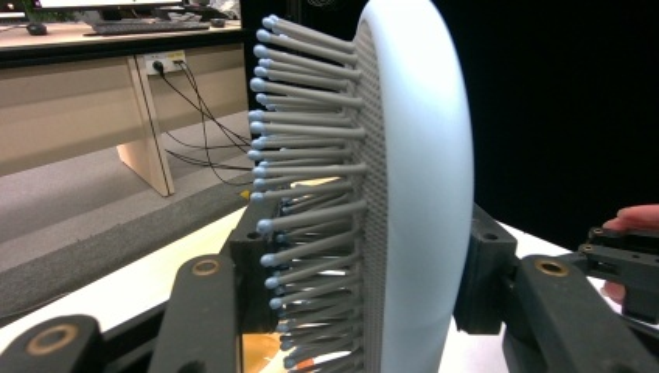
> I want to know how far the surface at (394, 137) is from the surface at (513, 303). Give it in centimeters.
Around 4.7 centimeters.
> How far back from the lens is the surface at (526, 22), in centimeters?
Looks like 75.5 centimeters.
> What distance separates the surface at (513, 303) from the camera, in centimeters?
I'd estimate 7.4 centimeters.
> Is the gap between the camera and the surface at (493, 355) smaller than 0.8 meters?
Yes.
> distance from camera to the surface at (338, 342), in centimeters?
The surface at (338, 342) sits about 8.1 centimeters away.
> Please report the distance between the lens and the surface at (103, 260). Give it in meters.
The camera is 1.326 meters from the surface at (103, 260).
